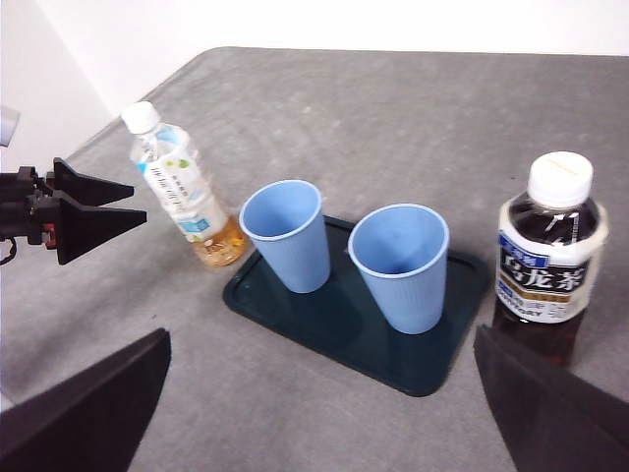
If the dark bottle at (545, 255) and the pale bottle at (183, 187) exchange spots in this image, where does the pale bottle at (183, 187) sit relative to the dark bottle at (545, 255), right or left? right
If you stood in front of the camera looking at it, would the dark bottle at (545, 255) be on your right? no
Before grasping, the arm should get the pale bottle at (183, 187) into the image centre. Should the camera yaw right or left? left
